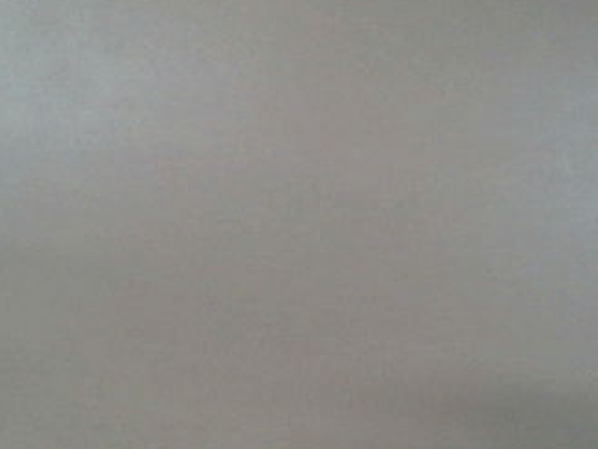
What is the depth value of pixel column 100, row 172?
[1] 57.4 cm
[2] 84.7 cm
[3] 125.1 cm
[1]
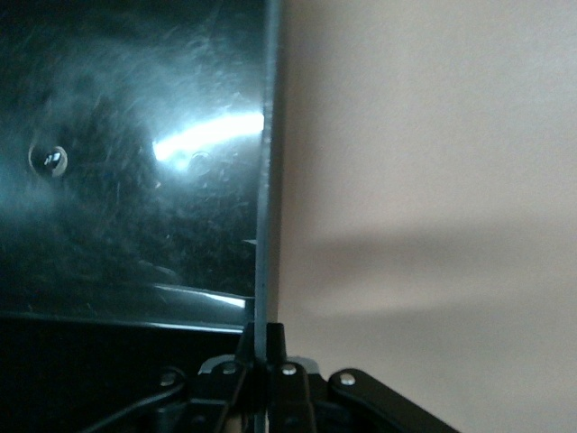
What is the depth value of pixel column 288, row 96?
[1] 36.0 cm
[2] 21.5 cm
[2]
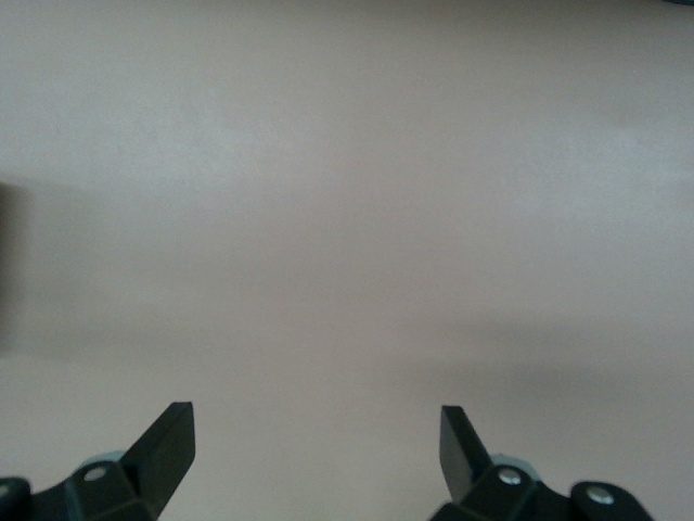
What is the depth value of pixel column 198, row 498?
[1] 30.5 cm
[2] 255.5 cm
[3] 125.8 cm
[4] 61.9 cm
[4]
